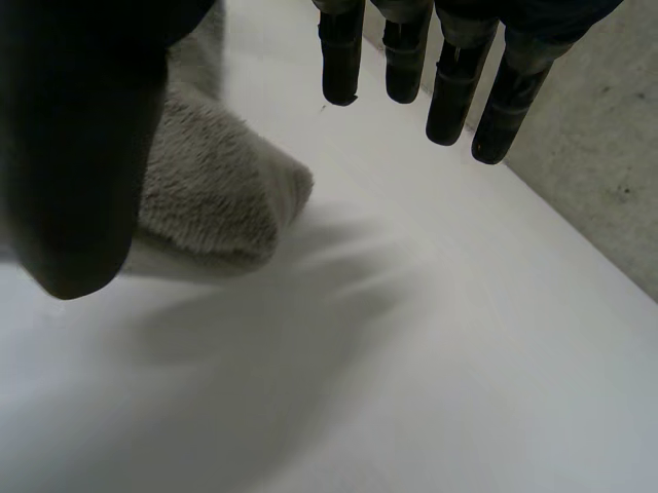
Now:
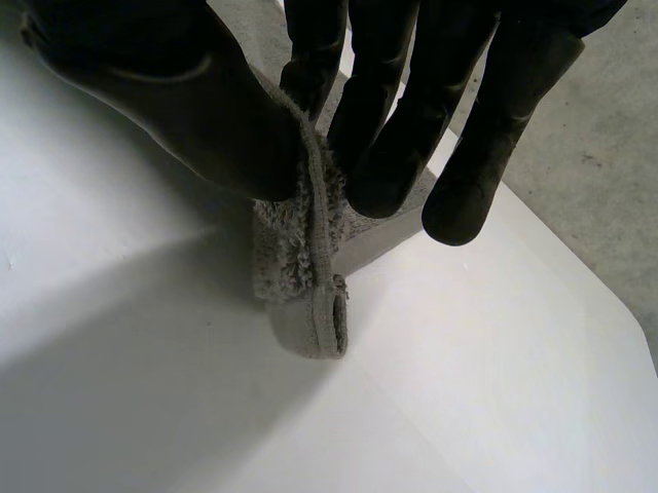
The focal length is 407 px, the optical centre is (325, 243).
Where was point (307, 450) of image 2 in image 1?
out of view
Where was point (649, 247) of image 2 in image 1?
out of view
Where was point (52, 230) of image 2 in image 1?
out of view
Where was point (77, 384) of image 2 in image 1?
out of view
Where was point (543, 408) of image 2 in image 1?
out of view
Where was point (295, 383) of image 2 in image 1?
out of view
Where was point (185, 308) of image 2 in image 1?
out of view
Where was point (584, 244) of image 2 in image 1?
out of view
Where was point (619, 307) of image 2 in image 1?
out of view
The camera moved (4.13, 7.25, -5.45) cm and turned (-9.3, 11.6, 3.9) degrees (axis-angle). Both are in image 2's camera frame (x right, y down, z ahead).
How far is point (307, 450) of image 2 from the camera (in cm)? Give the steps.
In image 1: out of view, so can't triangulate
Depth ≈ 16.0 cm
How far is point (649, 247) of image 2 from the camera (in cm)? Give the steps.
In image 1: out of view, so can't triangulate
Depth ≈ 58.5 cm
